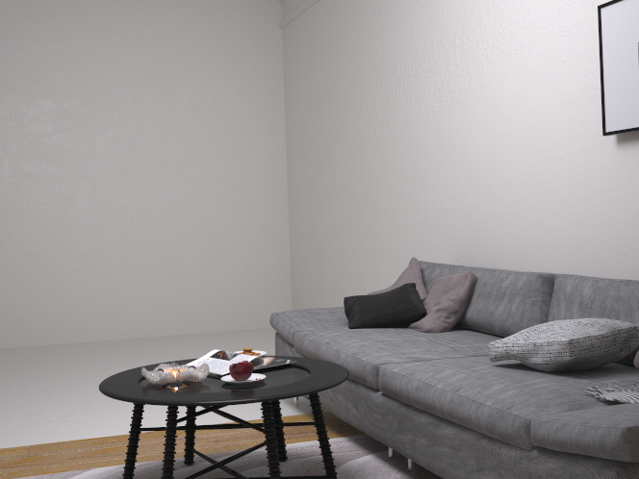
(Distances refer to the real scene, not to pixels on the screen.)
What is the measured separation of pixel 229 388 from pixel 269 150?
540 cm

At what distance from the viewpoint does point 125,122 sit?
7810 mm

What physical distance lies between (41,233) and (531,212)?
4.77 meters

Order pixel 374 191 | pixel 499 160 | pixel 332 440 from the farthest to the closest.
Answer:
pixel 374 191 → pixel 499 160 → pixel 332 440

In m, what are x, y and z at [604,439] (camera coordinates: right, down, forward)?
(0.70, 0.49, 2.14)

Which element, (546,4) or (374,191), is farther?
(374,191)

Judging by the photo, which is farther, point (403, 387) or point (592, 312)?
point (592, 312)

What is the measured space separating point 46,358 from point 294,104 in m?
3.19

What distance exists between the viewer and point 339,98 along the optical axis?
693 cm

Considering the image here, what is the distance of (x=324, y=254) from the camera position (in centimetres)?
742

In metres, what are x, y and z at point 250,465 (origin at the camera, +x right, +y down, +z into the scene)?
(-0.29, 0.94, 3.58)

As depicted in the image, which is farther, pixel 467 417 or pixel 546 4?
pixel 546 4

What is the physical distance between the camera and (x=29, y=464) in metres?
3.74

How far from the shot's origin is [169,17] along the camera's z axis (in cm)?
794

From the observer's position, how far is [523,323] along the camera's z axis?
386cm

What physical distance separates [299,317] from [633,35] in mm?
2276

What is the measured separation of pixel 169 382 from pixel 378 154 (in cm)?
346

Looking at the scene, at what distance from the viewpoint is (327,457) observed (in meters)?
3.27

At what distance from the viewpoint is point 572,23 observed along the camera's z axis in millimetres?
4035

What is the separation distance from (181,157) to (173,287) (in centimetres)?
122

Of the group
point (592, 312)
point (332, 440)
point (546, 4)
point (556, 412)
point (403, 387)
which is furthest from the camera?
point (546, 4)

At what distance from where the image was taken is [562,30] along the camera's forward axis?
410 centimetres

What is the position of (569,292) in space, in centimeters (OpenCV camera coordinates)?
(105, 22, 362)
